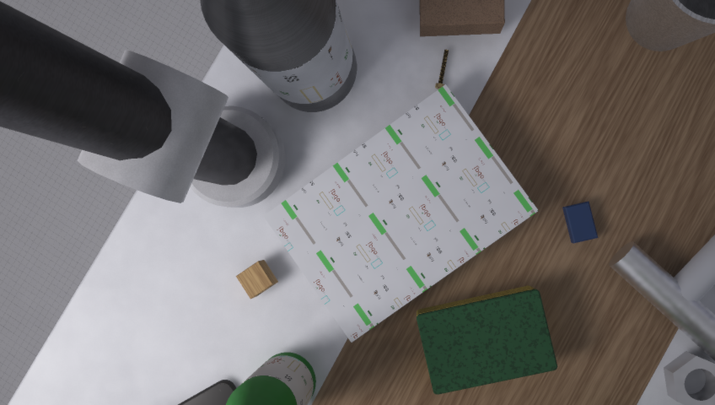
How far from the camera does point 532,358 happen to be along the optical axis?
0.507 meters

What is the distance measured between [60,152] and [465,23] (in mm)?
985

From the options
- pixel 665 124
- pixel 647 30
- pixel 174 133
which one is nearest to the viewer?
pixel 174 133

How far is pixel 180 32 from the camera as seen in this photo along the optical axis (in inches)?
49.25

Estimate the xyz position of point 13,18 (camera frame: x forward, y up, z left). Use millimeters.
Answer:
(255, 71, 133)

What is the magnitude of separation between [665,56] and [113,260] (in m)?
0.497

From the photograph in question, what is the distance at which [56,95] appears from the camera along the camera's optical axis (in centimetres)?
27.6

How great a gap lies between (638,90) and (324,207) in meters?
0.275

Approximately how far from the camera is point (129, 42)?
1259 mm

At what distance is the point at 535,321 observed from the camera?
508mm

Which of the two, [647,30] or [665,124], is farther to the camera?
[665,124]

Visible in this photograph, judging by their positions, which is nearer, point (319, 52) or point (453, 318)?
point (319, 52)

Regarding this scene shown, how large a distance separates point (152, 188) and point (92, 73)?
84 millimetres

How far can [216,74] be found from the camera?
575 mm

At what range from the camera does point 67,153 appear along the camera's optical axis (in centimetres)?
126.2

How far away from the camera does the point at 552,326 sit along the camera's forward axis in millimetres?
542

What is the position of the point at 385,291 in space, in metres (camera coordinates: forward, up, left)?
(0.522, -0.070, -0.022)

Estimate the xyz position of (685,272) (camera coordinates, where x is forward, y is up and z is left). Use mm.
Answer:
(517, -54, -257)

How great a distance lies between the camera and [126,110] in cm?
31.9

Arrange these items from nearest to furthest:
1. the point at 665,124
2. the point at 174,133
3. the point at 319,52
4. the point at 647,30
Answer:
the point at 174,133, the point at 319,52, the point at 647,30, the point at 665,124

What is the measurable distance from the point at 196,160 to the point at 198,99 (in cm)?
3.7

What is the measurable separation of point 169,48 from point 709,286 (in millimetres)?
1034

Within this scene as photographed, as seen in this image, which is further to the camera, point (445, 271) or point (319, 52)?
point (445, 271)
